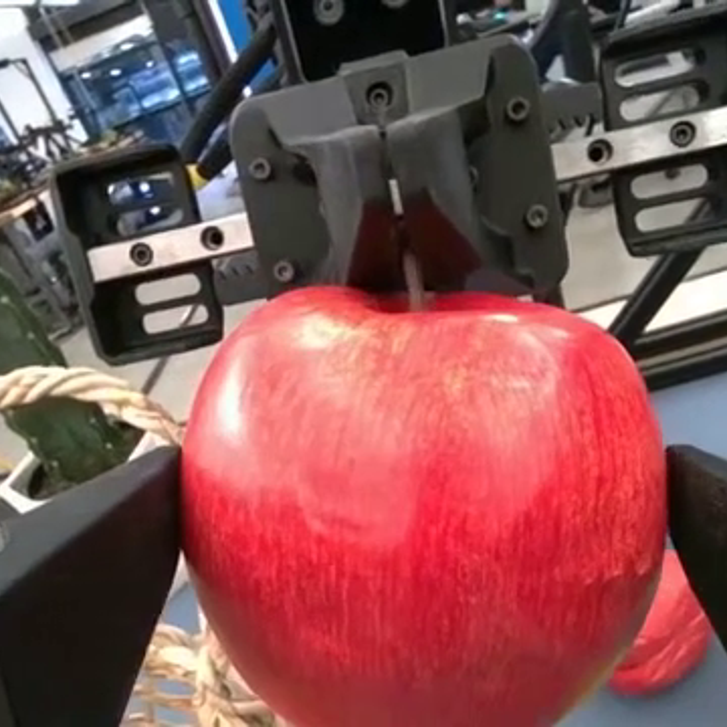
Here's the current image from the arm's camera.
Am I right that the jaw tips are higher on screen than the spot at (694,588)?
yes
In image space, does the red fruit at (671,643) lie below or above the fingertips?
below
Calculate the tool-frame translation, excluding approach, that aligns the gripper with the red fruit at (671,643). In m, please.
right 0.157 m and down 0.203 m
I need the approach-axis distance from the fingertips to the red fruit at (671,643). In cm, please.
18.3 cm
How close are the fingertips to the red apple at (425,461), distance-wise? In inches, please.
1.1 in
